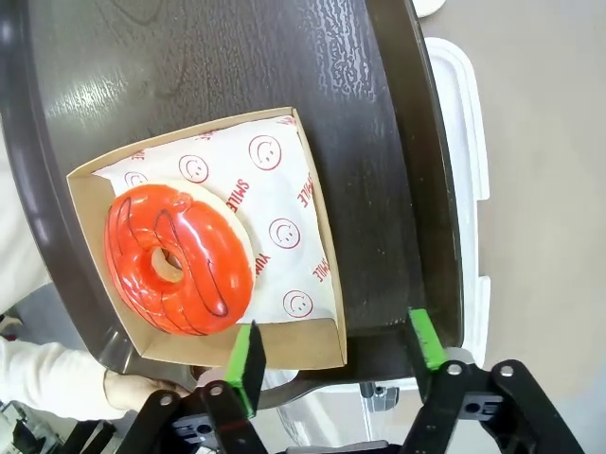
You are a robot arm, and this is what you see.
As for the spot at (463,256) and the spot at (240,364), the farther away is the spot at (463,256).
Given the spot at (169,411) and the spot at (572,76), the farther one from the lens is the spot at (572,76).
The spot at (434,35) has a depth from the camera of 313 millimeters.
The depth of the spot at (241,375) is 105 millimeters.
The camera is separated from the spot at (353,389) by 490 millimeters.
